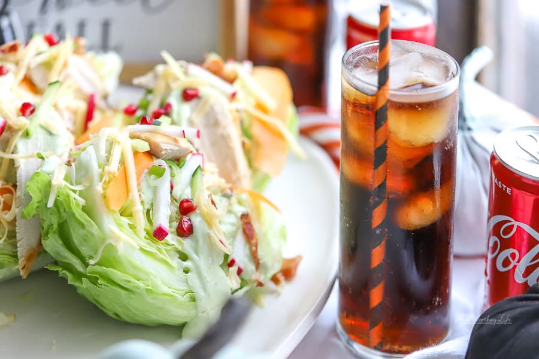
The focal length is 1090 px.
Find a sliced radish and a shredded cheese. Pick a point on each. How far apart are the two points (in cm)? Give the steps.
Sliced radish: at (161, 202), depth ~ 55.8 cm
Shredded cheese: at (132, 186), depth ~ 54.7 cm
Difference in the image plane ~ 1.6 cm
Depth difference = 55.8 - 54.7 = 1.1 cm
Total distance = sqrt(difference in the image plane**2 + depth difference**2) = sqrt(1.6**2 + 1.1**2) = 1.9 cm
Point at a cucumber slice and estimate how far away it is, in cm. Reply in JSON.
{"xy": [43, 107], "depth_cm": 61.1}
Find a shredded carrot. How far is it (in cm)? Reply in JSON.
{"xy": [121, 180], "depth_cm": 54.7}
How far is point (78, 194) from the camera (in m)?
0.549
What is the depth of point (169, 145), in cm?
56.8
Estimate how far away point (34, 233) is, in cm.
58.2
